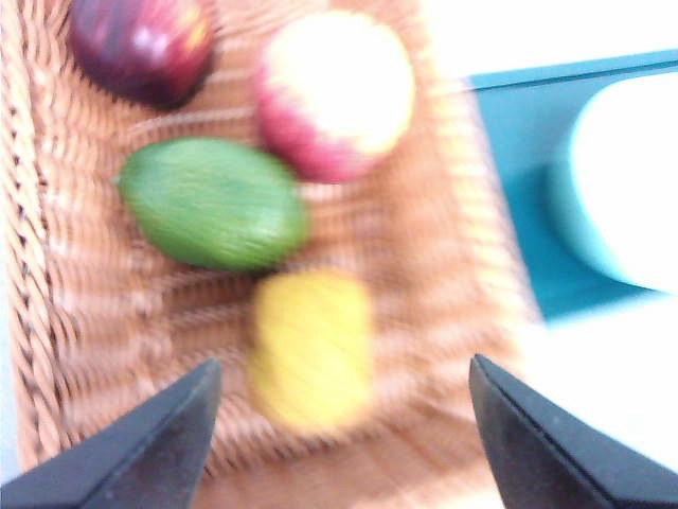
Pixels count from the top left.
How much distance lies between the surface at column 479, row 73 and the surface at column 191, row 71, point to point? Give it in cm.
around 18.8cm
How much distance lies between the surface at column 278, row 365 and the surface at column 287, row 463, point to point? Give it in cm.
around 5.4cm
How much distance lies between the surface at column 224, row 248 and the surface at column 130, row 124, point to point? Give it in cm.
around 9.8cm
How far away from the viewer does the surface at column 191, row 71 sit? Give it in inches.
around 8.9in
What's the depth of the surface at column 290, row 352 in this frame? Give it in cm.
around 19.9cm
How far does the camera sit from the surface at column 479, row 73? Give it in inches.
around 12.5in
